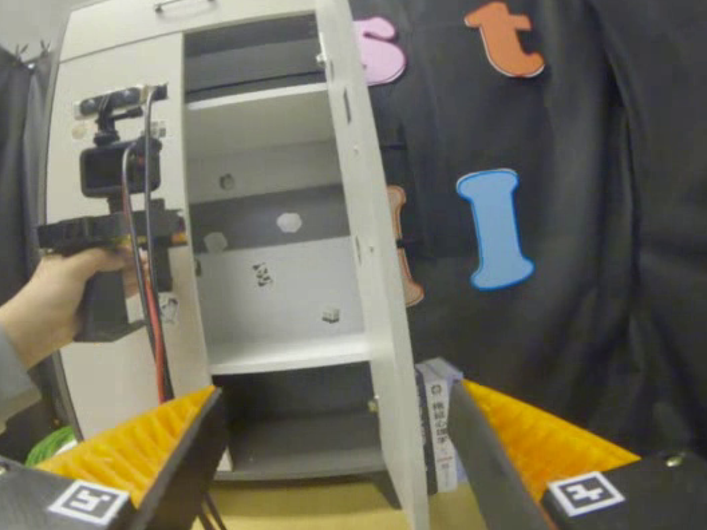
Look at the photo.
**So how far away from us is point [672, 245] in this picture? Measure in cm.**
78.1 centimeters

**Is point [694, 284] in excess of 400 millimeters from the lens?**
Yes

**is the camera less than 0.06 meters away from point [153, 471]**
No

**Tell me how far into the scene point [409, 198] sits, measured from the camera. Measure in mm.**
933 millimeters

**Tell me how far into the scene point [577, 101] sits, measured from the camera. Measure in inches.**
33.5 inches

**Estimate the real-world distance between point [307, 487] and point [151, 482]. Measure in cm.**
73.7 centimeters

